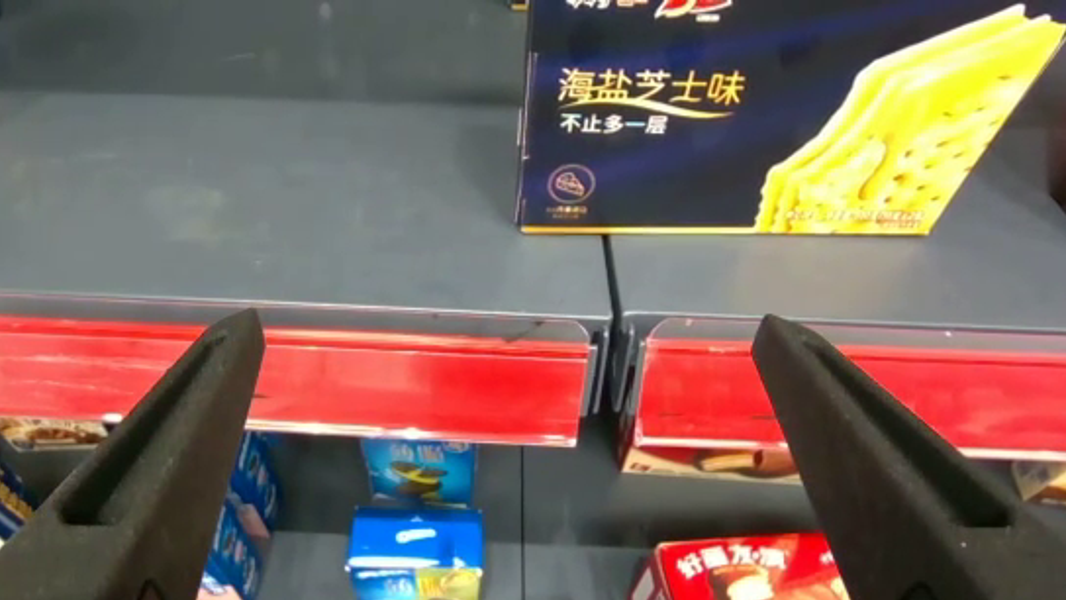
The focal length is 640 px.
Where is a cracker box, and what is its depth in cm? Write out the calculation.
Location: (733, 116)
Edge pixels: (524, 117), (1006, 117)
Span in pixels = 1006 − 524 = 482 px
True span ≈ 15.7 cm
Depth = focal length × true span / span in pixels = 640 × 15.7 / 482 = 20.8 cm
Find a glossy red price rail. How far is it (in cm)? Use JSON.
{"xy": [459, 389], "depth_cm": 22.5}
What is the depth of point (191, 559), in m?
0.088
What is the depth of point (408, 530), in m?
0.456
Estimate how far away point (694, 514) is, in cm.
59.2
